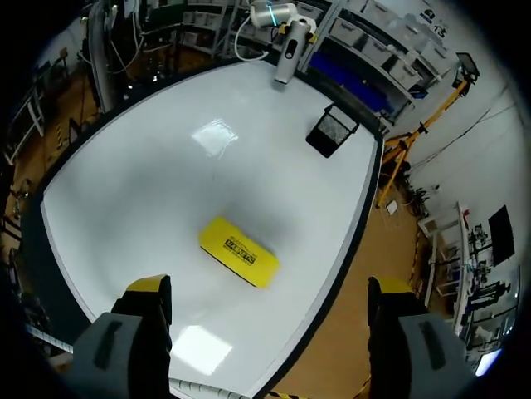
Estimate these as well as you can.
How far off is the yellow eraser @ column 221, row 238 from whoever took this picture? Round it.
roughly 22 cm

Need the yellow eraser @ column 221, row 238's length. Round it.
roughly 11 cm

